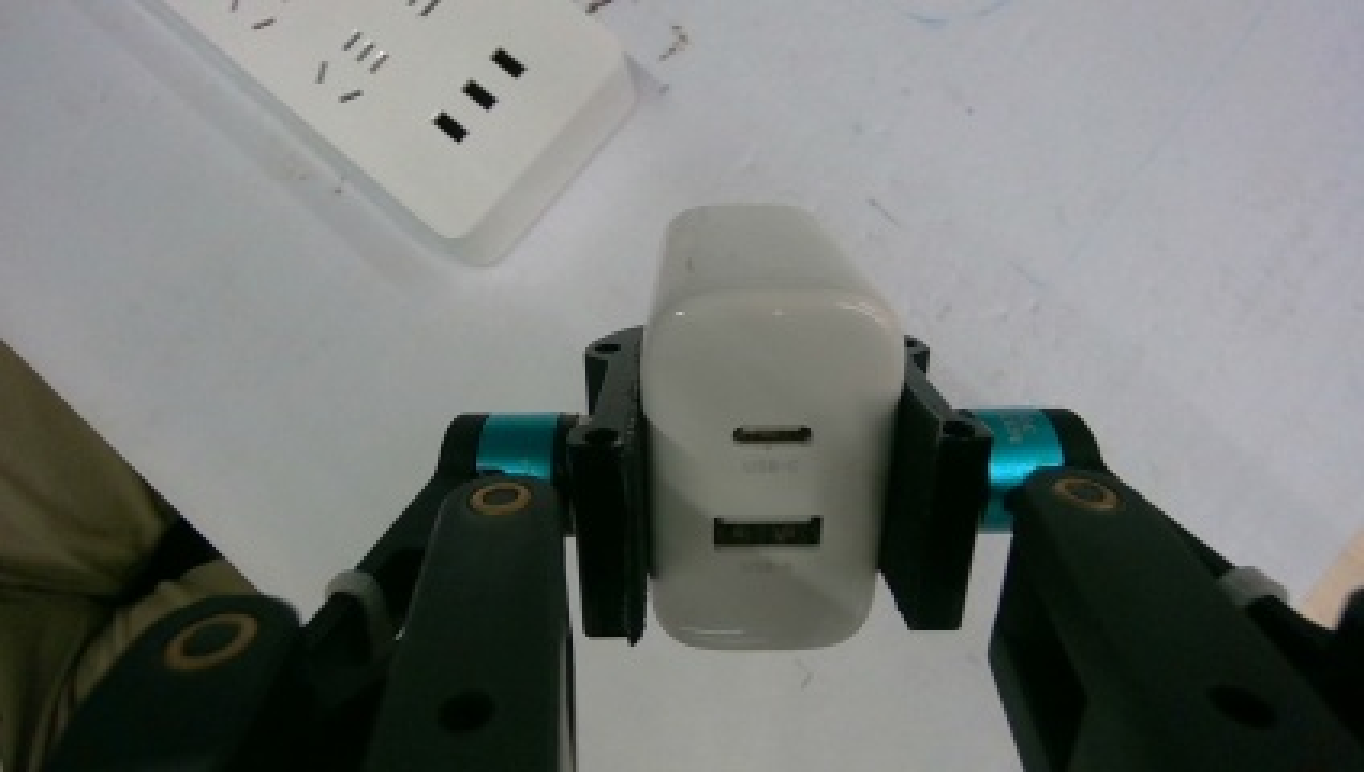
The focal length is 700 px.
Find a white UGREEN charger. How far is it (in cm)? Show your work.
Pixel: (773, 339)
Edge pixels: (648, 427), (892, 427)
Size in the image = 892 - 648 = 244 px
Actual size ~ 3.1 cm
Distance from the camera = focal length * actual size / size in the image = 700 * 3.1 / 244 = 8.9 cm
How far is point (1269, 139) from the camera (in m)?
0.237
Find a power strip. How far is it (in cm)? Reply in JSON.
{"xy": [468, 94], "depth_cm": 22.4}
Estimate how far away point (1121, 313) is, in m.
0.232
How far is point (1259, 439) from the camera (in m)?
0.225
